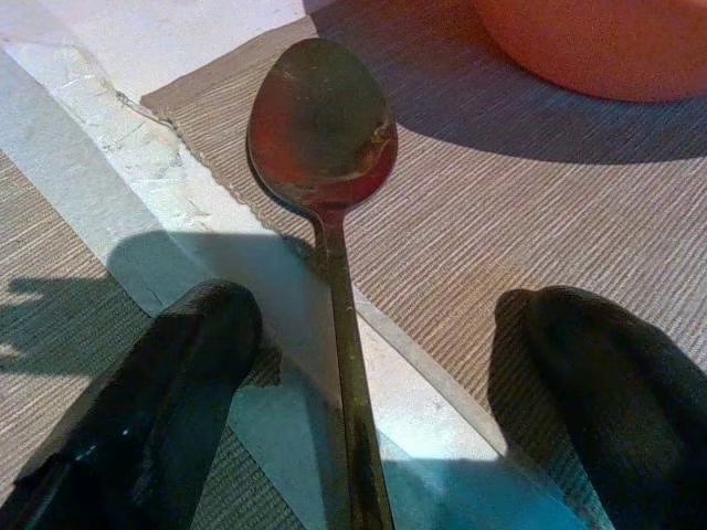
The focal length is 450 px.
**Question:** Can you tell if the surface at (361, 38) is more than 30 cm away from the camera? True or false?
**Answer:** false

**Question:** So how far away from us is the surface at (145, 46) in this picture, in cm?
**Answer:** 15.9

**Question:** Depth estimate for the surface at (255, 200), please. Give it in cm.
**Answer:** 12.1

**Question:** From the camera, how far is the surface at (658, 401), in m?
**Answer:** 0.063

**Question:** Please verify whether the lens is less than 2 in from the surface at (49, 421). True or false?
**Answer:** false

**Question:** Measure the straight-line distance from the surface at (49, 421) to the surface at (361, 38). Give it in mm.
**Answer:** 147

